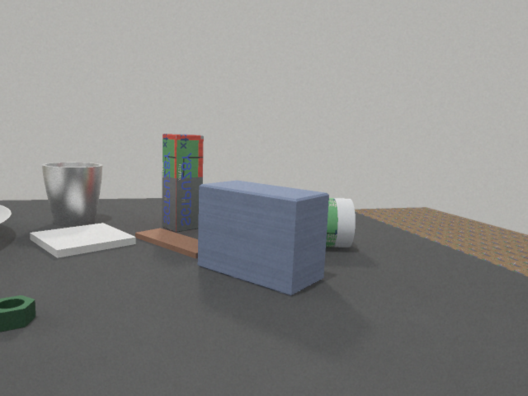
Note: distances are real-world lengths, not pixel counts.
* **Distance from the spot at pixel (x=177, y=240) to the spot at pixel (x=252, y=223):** 4 inches
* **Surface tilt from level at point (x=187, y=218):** 90°
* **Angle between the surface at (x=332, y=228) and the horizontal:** 88°
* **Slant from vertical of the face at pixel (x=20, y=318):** 0°
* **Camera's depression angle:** 9°
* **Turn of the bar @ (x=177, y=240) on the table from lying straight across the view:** 40°
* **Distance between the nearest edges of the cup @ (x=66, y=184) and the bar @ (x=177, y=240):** 3 inches
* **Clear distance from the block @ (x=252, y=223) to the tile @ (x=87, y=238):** 3 inches
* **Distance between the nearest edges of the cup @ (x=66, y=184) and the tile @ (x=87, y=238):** 1 inch
